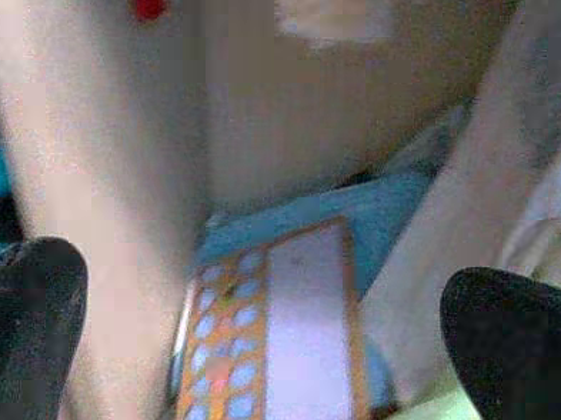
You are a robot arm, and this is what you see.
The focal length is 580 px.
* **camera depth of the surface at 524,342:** 8.1 centimetres
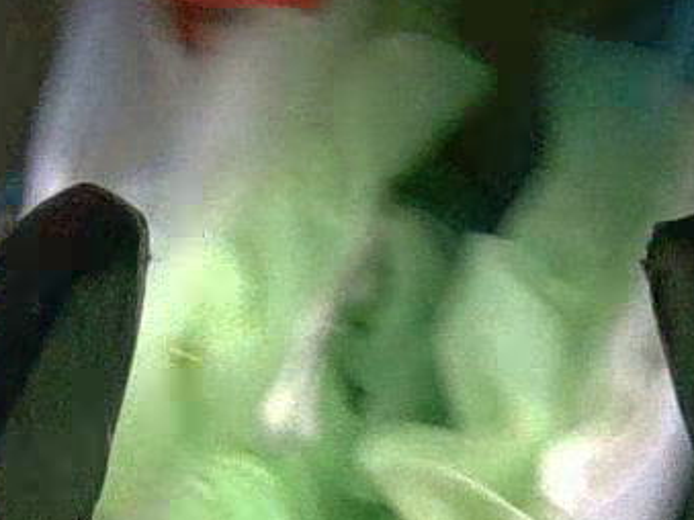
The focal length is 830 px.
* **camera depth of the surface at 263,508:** 33.2 centimetres
